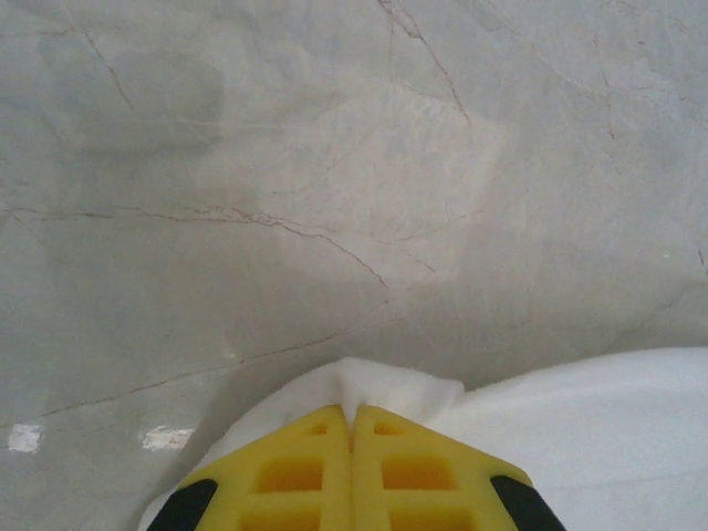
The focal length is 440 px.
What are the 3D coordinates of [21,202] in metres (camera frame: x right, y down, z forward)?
(-0.070, -0.014, 0.092)

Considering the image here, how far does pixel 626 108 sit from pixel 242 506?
17.0 centimetres

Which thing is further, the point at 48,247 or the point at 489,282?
the point at 489,282

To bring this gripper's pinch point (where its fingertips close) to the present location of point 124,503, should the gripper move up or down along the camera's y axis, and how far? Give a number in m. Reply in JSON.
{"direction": "down", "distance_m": 0.033}

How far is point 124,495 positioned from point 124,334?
50mm

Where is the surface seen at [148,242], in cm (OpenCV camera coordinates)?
(-4.8, -0.6, 10.4)

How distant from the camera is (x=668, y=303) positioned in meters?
0.196

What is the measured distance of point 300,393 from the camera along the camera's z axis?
124 mm

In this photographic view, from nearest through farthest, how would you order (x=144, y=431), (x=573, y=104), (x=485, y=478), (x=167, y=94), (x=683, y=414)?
(x=485, y=478) < (x=167, y=94) < (x=144, y=431) < (x=573, y=104) < (x=683, y=414)

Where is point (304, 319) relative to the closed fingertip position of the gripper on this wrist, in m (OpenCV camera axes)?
(-0.013, -0.020, 0.034)

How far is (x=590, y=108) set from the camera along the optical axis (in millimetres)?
144

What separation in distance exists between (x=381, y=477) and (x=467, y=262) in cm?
9.3

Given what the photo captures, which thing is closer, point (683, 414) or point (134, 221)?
point (134, 221)

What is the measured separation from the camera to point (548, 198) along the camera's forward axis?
0.149m

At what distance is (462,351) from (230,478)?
10.8cm

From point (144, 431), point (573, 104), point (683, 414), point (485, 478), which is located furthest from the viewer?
point (683, 414)

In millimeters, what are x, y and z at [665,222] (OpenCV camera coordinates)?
(132, -18, 178)

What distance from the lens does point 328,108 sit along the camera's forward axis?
0.111m

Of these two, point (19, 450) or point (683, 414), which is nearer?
point (19, 450)

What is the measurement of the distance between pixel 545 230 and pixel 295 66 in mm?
102

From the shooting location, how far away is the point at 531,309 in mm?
162

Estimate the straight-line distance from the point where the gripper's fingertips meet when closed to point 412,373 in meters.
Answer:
0.052

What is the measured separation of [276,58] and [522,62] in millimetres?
75

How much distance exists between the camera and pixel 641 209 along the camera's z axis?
0.556 feet

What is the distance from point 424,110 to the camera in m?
0.121

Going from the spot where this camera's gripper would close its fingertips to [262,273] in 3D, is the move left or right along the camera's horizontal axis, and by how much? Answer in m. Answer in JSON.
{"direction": "left", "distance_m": 0.024}

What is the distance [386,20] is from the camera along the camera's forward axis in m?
0.110
